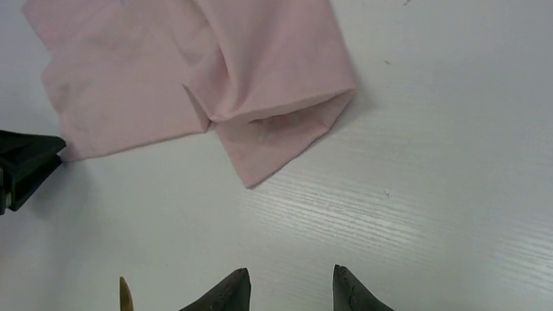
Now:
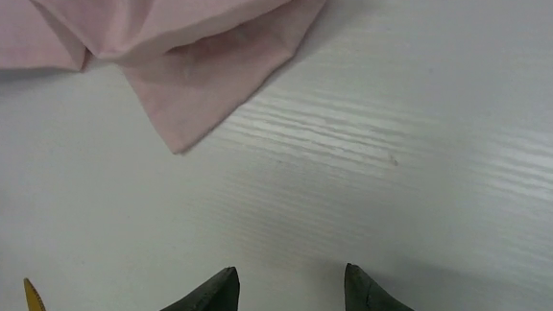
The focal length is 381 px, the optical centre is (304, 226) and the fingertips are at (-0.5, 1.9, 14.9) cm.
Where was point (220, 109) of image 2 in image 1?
[280, 160]
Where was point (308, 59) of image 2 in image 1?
[337, 134]
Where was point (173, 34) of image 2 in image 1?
[258, 111]
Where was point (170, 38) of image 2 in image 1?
[256, 114]
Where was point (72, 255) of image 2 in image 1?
[162, 258]
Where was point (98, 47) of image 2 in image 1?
[211, 113]
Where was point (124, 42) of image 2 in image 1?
[229, 112]
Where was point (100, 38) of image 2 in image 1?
[213, 108]
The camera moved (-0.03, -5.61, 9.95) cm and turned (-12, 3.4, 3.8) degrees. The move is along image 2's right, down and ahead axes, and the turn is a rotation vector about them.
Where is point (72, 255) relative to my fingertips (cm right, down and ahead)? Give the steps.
Match in image 1: (162, 258)
Lens distortion: small
Corrected for the turn = (162, 258) rotated by (12, -3.4, -3.8) degrees = (135, 188)
Parallax in y = 188 - 255 = -67 px
Pixels from centre = 188 - 226 = -38 px
Depth = (focal length * move down - pixels from centre * move ahead) / parallax = (381 * (-5.61) - (-38) * 9.95) / (-67) = (-2137.41 - (-378.1)) / (-67) = -1759.31 / (-67) = 26.3 cm
Right of the camera: about -16.2 cm
Down from the camera: about 2.1 cm
Offset = (right, down, depth) - fingertips = (-16.2, 2.1, 26.3) - (-0.5, 1.9, 14.9) = (-15.7, 0.2, 11.4) cm
Is that point where the fingertips would close? no
